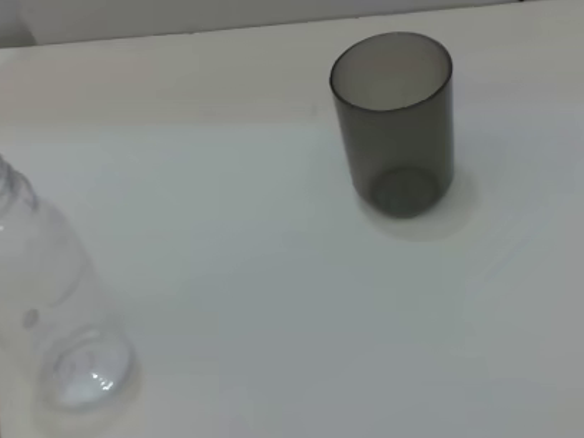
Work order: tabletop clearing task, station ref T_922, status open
Operator: distance from the grey cup @ (394, 122) to the point at (255, 435)? Use a full sentence.
Robot: The segment joining the grey cup @ (394, 122) and the point at (255, 435) has a length of 7.5 inches.
Operator: What's the distance from my viewpoint to the grey cup @ (394, 122)? Use a full sentence.
Robot: From the viewpoint of this photo, the grey cup @ (394, 122) is 19.0 inches away.
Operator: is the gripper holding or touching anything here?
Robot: No gripper is visible, and nothing is seen being held.
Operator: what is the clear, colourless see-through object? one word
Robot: bottle
Operator: Please report the distance between the lens and the point at (550, 274). Use a full sentence.
Robot: The range from the camera to the point at (550, 274) is 20.5 inches.
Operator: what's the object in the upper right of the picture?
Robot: a smoky grey cup
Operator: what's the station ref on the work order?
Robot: T_922
